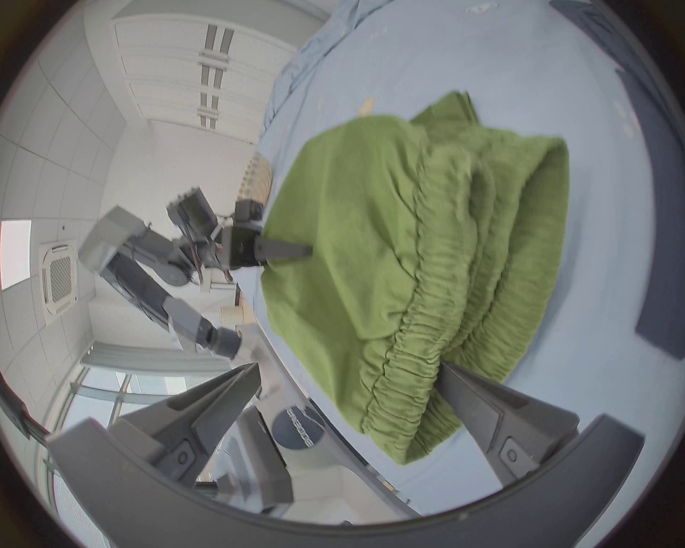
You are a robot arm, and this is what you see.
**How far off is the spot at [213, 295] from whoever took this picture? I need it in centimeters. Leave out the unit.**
308.9

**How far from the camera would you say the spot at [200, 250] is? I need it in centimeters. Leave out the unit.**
23.2

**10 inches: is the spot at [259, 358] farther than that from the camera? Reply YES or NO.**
YES

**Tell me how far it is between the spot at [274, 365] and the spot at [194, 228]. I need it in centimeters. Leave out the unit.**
29.9

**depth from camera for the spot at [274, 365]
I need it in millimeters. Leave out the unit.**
354

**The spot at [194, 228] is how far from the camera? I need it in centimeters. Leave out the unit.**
20.9

